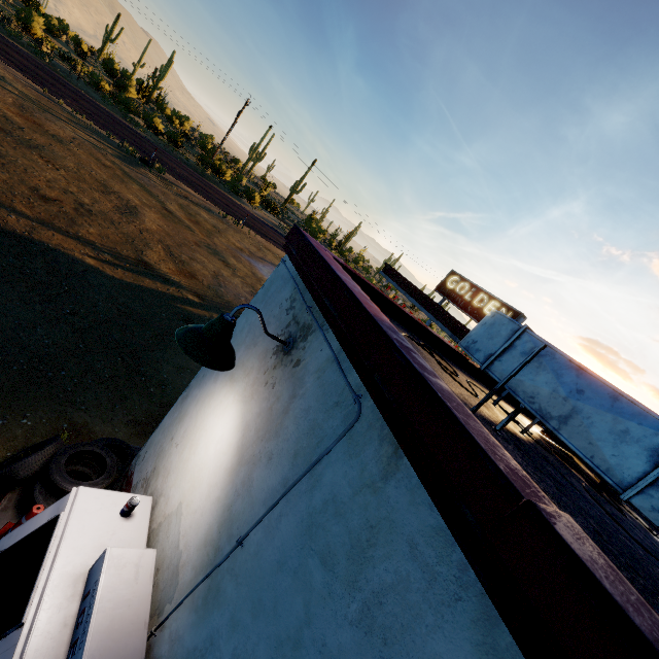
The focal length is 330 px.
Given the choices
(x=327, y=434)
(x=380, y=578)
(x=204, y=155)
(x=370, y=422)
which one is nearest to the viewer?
(x=380, y=578)

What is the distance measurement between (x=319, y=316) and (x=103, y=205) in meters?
13.3

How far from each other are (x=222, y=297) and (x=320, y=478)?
1161cm

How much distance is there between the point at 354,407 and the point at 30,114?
67.3ft

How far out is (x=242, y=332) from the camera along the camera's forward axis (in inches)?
131

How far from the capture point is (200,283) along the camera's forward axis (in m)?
12.1

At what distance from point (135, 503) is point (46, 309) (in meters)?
5.66

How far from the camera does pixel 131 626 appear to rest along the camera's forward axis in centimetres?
210

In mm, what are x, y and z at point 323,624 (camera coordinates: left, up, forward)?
(23, -1181, 1319)

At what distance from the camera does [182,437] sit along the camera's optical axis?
129 inches

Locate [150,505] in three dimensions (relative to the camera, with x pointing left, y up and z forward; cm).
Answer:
(166, -163, 307)

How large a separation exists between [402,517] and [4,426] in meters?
5.51

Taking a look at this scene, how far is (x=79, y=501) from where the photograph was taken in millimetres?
2713

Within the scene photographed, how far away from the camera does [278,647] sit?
143cm

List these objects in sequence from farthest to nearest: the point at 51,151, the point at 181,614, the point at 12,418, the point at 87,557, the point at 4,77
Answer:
1. the point at 4,77
2. the point at 51,151
3. the point at 12,418
4. the point at 87,557
5. the point at 181,614

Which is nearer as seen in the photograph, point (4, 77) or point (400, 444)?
point (400, 444)

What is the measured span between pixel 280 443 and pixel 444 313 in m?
14.8

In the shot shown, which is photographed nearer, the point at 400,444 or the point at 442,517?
the point at 442,517

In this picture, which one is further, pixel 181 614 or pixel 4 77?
pixel 4 77

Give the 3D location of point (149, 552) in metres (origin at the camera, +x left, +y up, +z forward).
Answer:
(1.35, -1.68, 2.48)

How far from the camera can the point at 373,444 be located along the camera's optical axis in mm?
1526

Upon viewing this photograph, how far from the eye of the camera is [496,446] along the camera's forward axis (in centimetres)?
128

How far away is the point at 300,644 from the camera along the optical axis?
1358 mm
